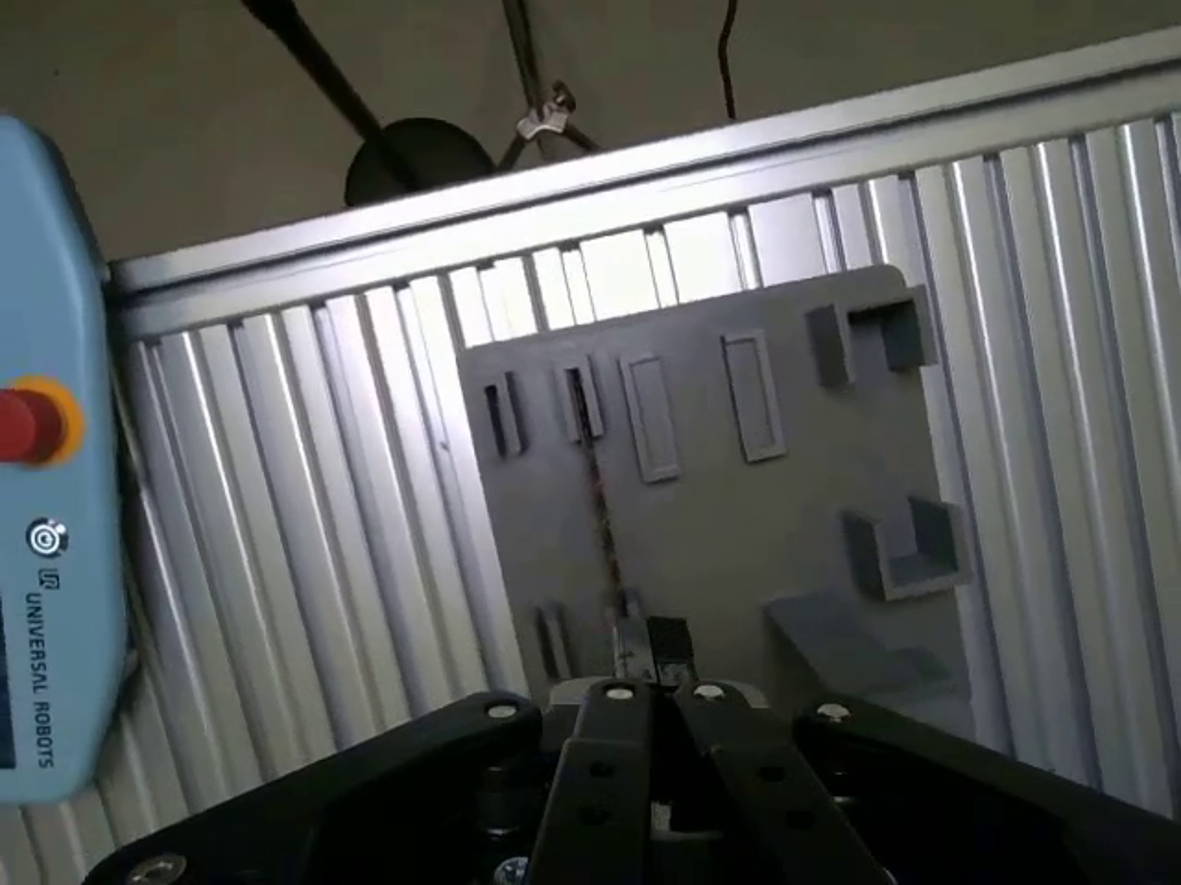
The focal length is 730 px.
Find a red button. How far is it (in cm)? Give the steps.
Location: (30, 419)
Edges: (32, 391), (32, 463)
Size in pixels = 463 - 391 = 72 px
Real size ≈ 2.9 cm
Distance from the camera = focal length * real size / size in pixels = 730 * 2.9 / 72 = 29.4 cm
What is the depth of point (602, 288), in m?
0.335
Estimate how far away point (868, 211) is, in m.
0.335
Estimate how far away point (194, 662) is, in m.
0.350
